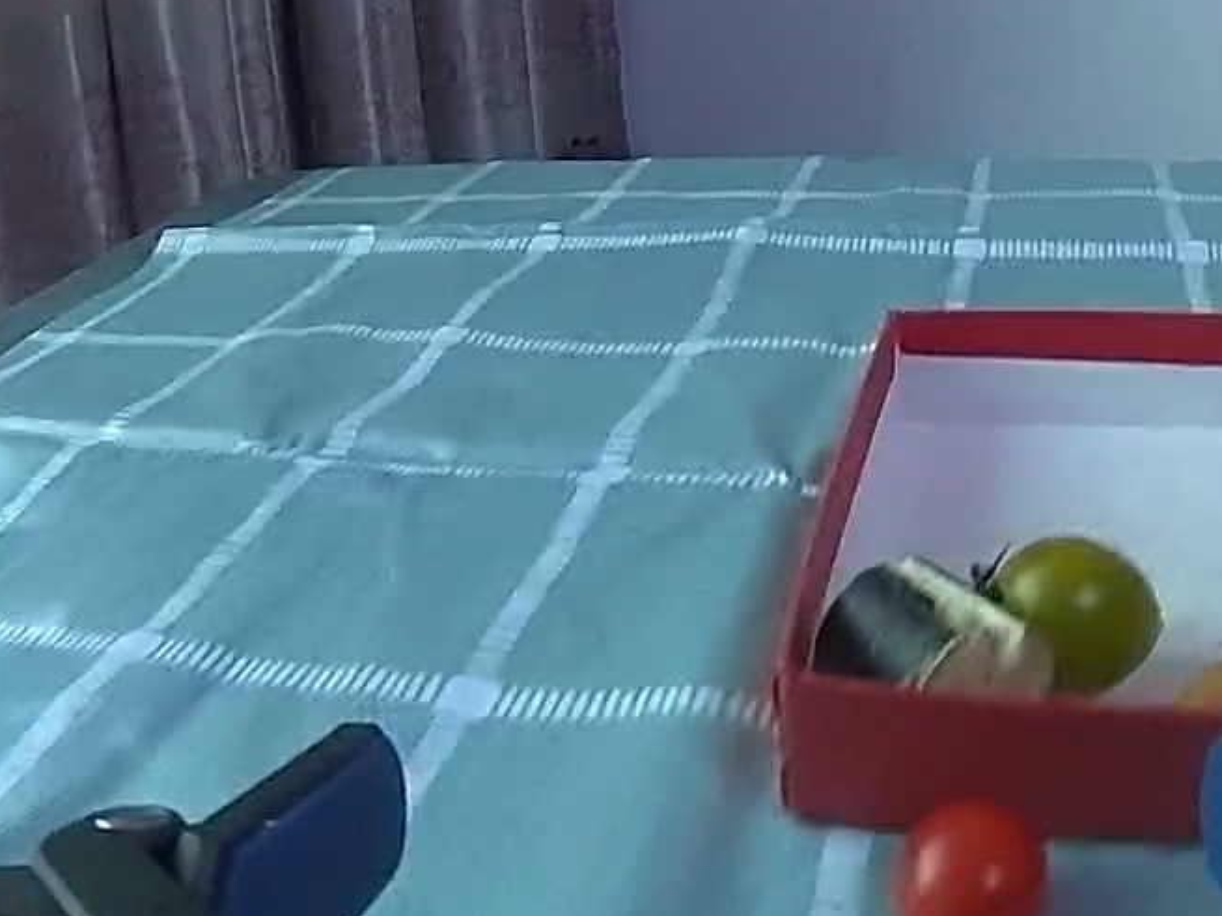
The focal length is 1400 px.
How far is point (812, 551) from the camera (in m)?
0.277
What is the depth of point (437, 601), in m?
0.328
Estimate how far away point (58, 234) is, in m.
0.872
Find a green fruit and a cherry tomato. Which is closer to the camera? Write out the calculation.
Green fruit: at (1081, 610), depth ~ 26.8 cm
Cherry tomato: at (972, 877), depth ~ 21.3 cm
Compare the depths: 21.3 < 26.8
Answer: cherry tomato
